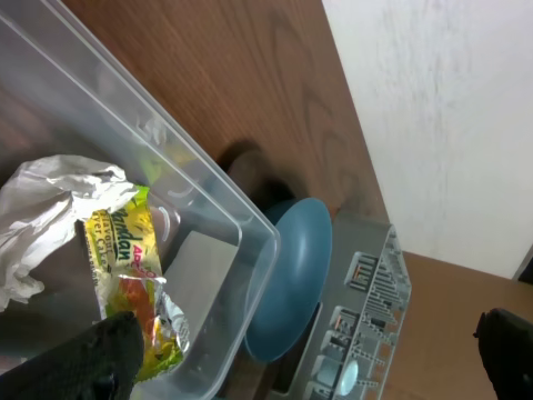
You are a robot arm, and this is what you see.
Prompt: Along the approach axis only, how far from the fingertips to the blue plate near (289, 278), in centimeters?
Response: 34.0

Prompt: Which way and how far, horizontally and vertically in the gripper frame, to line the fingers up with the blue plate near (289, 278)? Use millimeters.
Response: left: 27; down: 251

